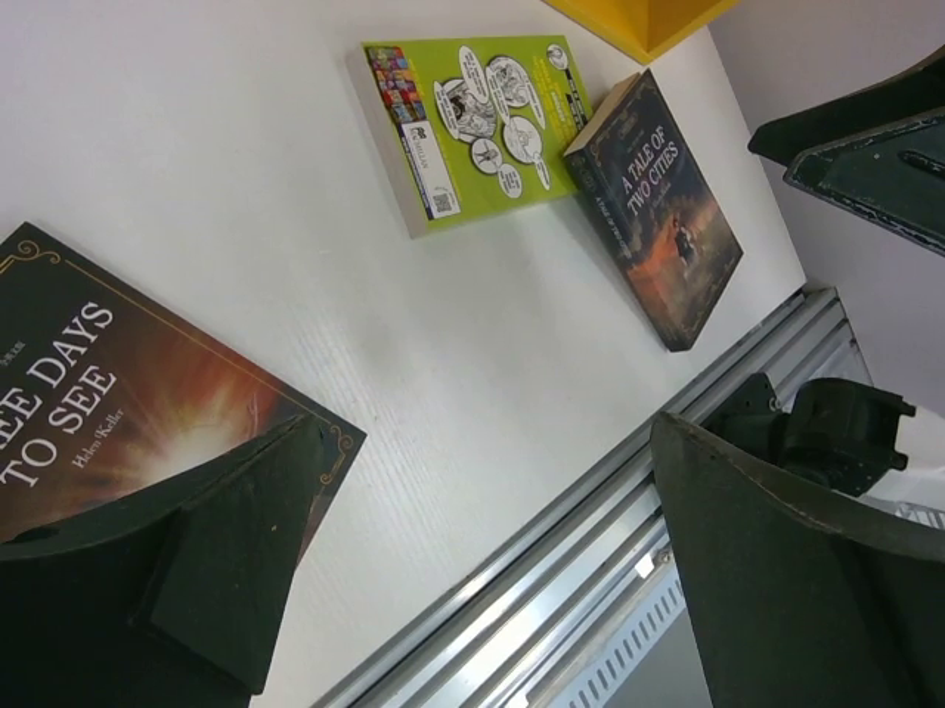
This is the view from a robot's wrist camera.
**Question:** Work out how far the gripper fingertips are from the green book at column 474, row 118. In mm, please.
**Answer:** 334 millimeters

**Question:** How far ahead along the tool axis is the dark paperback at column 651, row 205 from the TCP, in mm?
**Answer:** 335 millimeters

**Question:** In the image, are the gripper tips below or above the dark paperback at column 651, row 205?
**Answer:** below

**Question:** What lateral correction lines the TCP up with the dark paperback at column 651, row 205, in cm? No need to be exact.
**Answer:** 14 centimeters to the right

